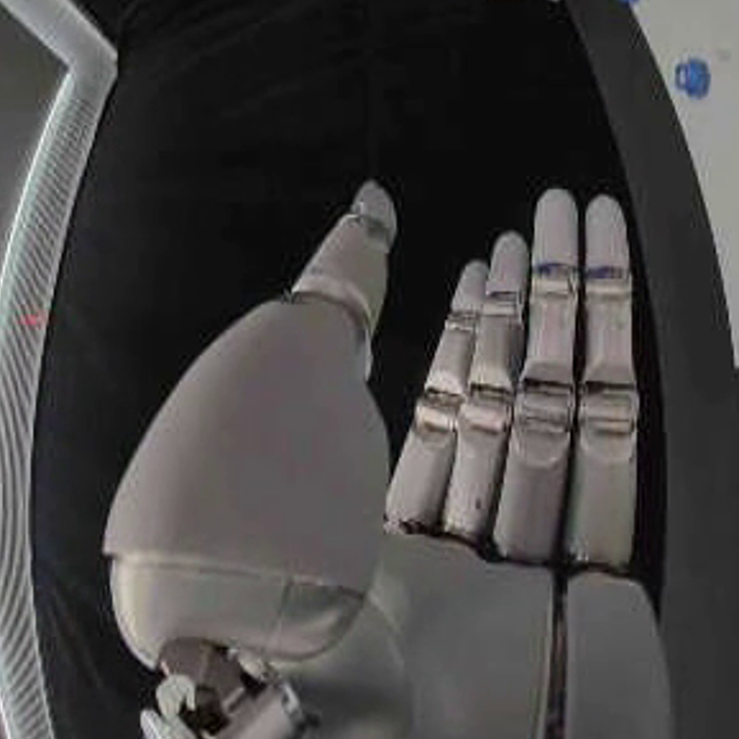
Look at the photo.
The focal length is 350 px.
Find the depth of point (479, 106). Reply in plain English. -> 26.8 inches.
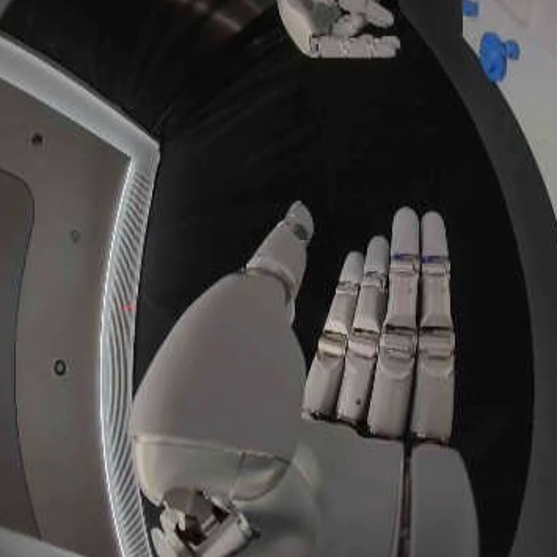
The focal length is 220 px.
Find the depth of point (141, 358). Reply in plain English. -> 41.6 inches.
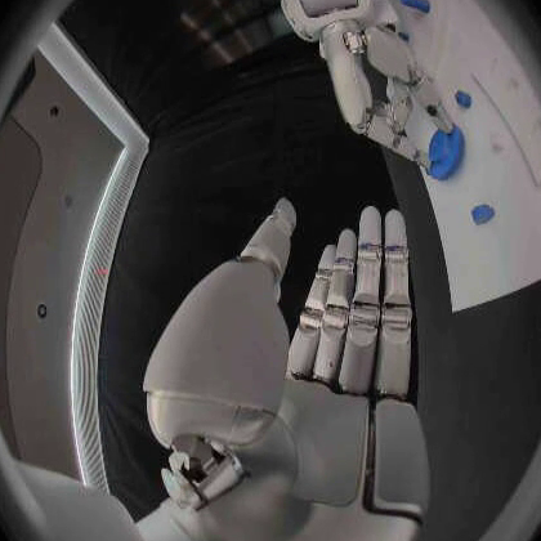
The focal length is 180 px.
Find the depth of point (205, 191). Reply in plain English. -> 36.9 inches.
